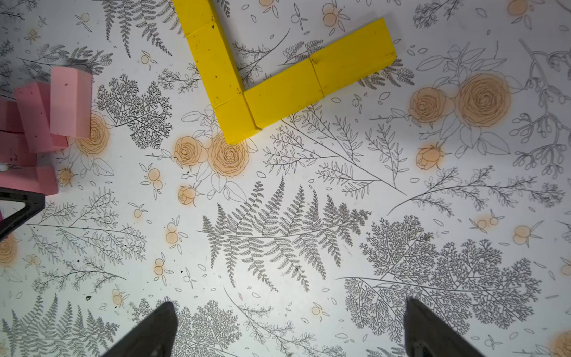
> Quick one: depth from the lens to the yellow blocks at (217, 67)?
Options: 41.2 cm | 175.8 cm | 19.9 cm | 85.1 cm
19.9 cm
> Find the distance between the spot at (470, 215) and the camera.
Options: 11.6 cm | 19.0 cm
19.0 cm
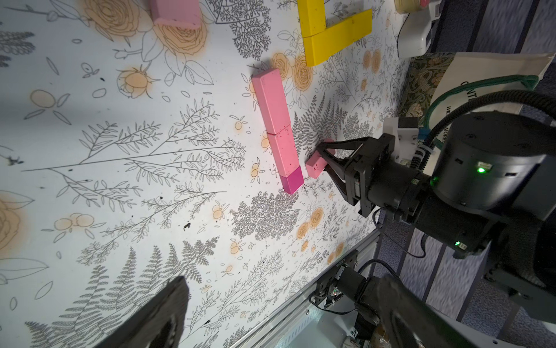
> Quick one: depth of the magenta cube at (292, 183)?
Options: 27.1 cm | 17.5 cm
27.1 cm
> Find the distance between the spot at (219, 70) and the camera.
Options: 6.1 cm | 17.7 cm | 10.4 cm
17.7 cm
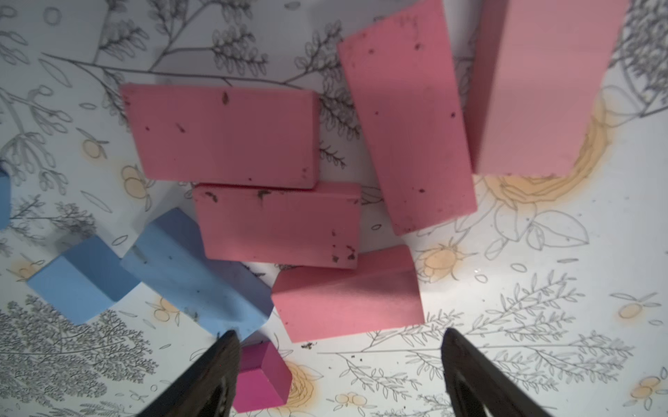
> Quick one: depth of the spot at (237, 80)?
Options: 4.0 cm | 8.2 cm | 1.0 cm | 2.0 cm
8.2 cm
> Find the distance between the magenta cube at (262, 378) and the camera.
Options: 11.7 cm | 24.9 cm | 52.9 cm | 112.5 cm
11.7 cm
